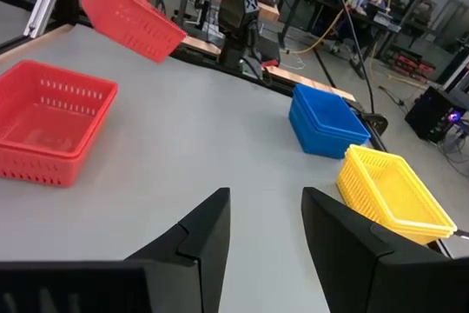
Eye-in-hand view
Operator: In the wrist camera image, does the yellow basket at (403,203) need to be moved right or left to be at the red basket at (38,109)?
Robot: Left
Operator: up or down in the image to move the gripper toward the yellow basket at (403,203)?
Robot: Down
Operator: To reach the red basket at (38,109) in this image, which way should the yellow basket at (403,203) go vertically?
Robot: Up
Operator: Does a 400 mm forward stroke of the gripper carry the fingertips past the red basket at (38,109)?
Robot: Yes
